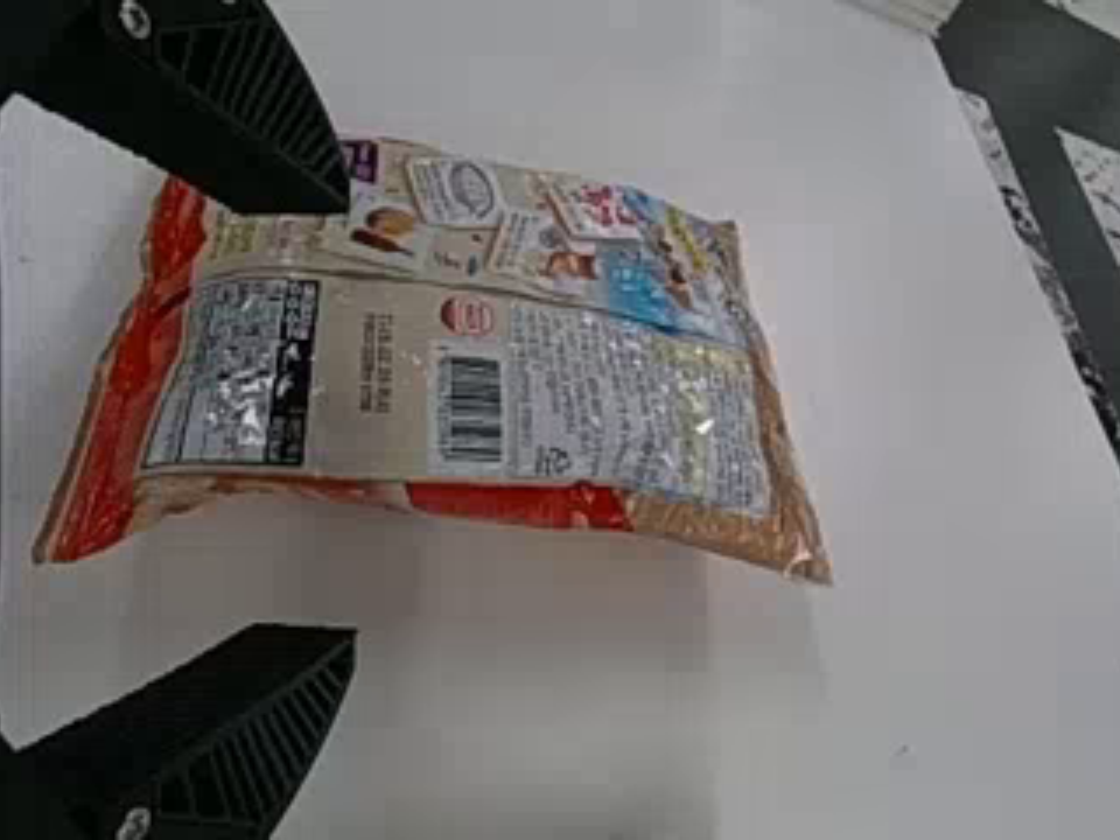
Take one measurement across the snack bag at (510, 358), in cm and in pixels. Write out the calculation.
Real size ≈ 20.6 cm
Opposite edges: (108, 348), (769, 366)
Size in the image = √((769 - 108)² + (366 - 348)²) = 661 px
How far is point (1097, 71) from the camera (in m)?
2.93
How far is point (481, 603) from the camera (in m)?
0.24
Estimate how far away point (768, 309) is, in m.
0.37
